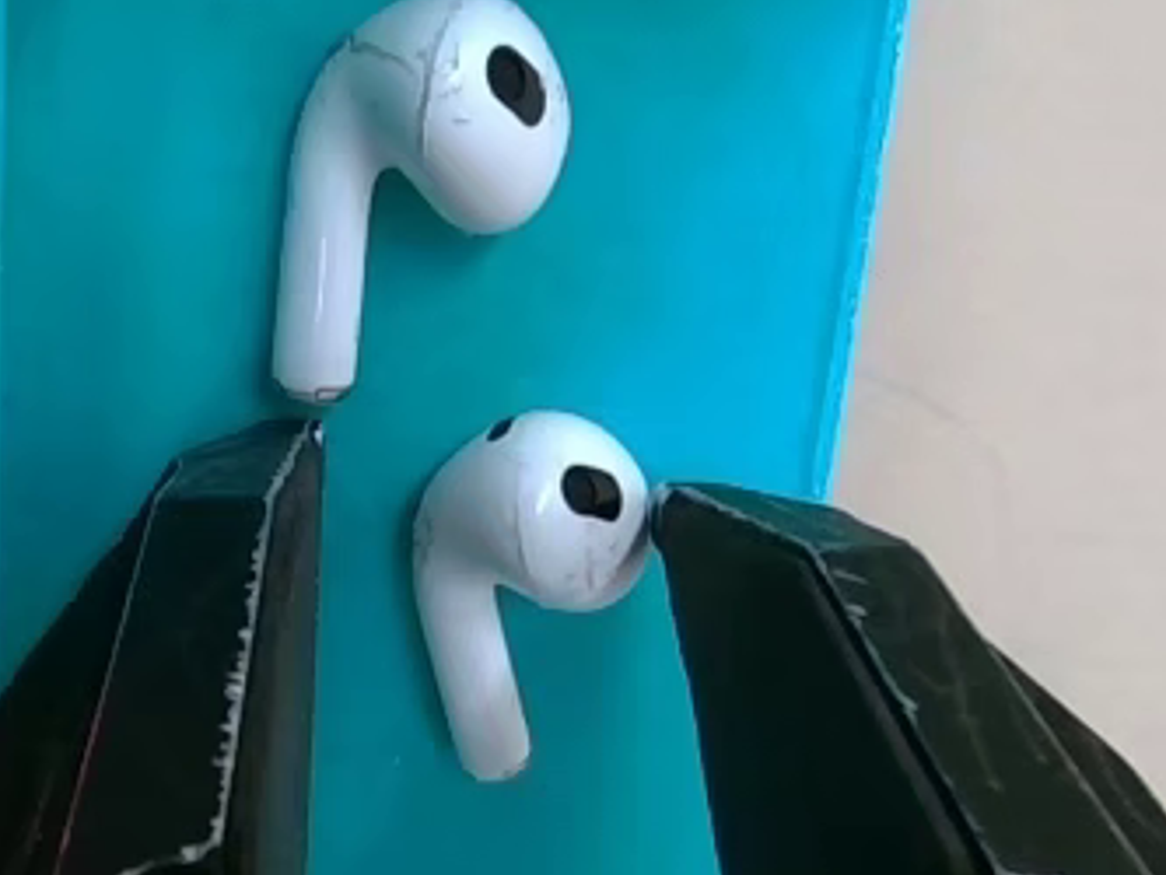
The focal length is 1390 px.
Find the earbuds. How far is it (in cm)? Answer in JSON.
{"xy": [526, 547], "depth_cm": 10.2}
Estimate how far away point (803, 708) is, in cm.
8.0
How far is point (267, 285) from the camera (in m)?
0.101
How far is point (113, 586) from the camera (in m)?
0.087
